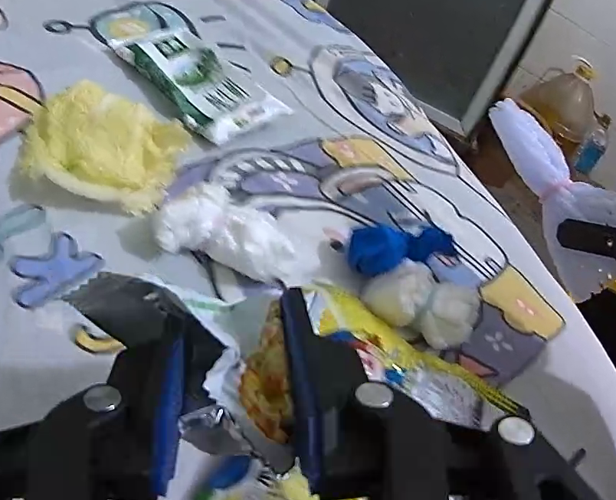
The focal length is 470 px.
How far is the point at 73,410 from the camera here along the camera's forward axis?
0.07 metres

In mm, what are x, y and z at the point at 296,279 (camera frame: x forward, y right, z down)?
(303, -7, 19)

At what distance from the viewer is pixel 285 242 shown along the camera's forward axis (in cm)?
29.3

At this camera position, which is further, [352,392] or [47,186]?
[47,186]

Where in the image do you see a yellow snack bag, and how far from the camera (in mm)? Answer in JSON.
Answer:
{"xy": [419, 377], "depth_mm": 259}

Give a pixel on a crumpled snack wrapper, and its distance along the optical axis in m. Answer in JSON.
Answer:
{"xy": [262, 380], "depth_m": 0.102}

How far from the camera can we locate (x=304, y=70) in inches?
19.31

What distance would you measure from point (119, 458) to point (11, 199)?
255 millimetres

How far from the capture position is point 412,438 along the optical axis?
0.07 m

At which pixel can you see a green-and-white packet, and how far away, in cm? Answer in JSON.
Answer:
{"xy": [197, 82], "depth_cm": 38.7}

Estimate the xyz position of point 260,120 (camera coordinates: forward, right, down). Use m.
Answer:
(0.373, -0.037, -0.105)

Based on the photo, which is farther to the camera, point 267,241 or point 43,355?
point 267,241

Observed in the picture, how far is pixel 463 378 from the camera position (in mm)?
283

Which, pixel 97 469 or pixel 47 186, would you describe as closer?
pixel 97 469

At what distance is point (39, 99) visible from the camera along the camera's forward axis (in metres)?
0.32

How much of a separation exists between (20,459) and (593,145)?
7.144 feet

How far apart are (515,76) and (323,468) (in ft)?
6.86

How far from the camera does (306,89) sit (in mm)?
469

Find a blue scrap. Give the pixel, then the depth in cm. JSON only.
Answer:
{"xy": [388, 246], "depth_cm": 29.8}

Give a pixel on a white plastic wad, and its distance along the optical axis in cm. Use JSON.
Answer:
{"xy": [227, 235], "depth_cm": 27.3}

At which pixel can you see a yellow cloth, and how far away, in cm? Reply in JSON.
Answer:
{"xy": [97, 151], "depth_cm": 28.5}

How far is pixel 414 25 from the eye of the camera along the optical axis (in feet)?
4.10

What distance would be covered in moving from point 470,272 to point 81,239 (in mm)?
292
